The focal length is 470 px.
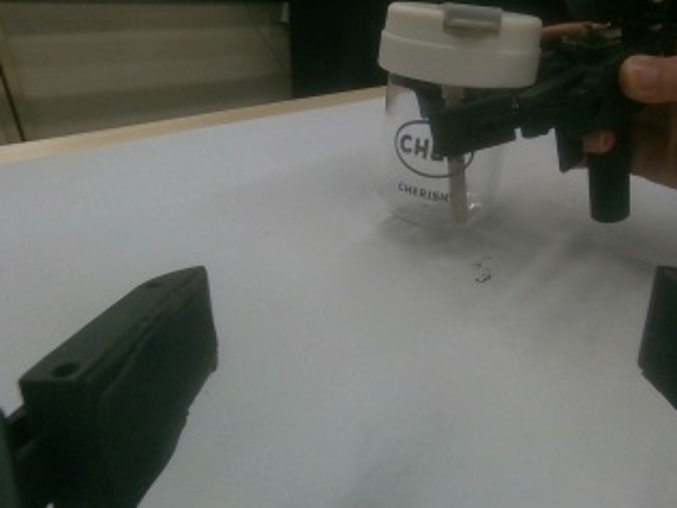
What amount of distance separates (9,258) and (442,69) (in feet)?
0.796

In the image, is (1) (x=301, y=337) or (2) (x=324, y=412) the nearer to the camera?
(2) (x=324, y=412)

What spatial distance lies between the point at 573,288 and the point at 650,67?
0.392ft

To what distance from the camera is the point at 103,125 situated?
4.974ft

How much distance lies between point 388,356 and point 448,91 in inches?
5.17

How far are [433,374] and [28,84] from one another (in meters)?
1.505

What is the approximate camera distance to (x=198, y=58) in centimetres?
163.5

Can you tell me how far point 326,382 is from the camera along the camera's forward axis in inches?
7.57

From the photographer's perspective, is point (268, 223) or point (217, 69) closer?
point (268, 223)

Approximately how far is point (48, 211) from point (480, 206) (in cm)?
26.5

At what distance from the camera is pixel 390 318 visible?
0.749ft

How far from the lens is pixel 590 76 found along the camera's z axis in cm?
20.1

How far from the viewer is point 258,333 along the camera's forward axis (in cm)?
21.6

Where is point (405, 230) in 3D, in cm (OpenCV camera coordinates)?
(4.5, -1.5, 30.3)

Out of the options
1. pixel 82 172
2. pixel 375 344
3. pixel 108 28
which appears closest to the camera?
pixel 375 344

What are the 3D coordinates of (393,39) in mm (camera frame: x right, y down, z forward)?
(27, -107, 229)

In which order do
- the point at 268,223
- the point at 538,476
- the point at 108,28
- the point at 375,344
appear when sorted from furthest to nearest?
the point at 108,28, the point at 268,223, the point at 375,344, the point at 538,476

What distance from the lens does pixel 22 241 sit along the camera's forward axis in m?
0.273

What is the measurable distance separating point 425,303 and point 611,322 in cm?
9.8

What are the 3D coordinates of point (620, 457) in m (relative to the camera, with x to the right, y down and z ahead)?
(0.105, 0.076, 0.164)

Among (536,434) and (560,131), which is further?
(560,131)

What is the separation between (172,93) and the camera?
5.352 feet

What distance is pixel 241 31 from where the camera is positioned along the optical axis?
168.6 cm
